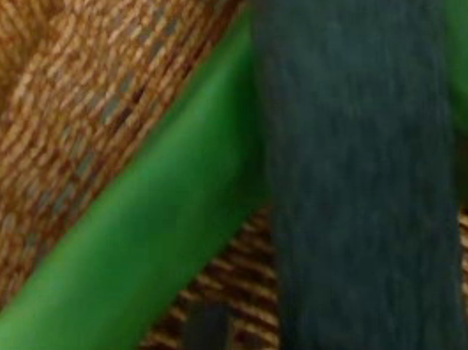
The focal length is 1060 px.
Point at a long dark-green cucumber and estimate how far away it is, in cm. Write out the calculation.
Position in the image: (352, 135)
Edge pixels: (268, 146), (450, 126)
Size in pixels = sqrt((450 - 268)^2 + (146 - 126)^2) = 183 px
Actual size: about 3.4 cm
Distance = focal length * actual size / size in pixels = 1060 * 3.4 / 183 = 19.7 cm
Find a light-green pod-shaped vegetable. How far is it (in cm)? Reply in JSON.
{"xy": [106, 294], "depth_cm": 22.3}
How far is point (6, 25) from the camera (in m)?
0.228
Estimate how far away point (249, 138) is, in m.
0.238
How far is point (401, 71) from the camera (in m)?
0.191
